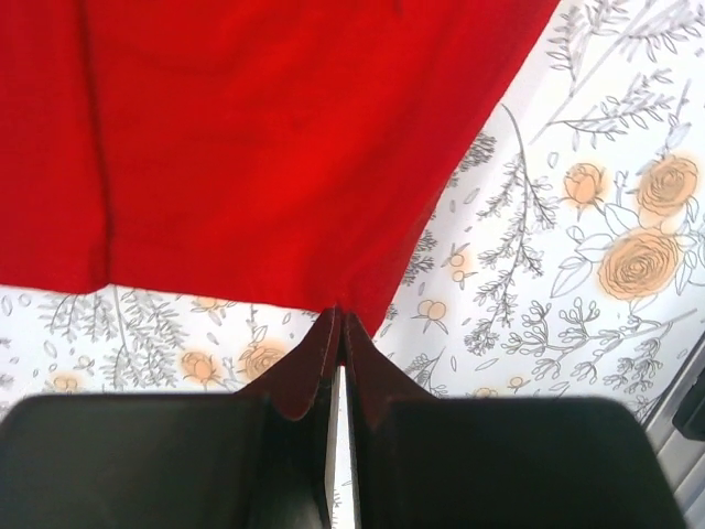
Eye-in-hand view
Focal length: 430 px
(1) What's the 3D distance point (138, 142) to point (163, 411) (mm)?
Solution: approx 187 millimeters
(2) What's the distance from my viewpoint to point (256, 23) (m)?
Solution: Roughly 0.171 meters.
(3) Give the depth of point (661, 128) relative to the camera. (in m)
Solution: That's 0.188 meters.
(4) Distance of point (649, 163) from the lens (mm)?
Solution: Approximately 195 millimeters.
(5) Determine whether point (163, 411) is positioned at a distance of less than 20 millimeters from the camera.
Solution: no
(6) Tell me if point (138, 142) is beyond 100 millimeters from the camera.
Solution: yes
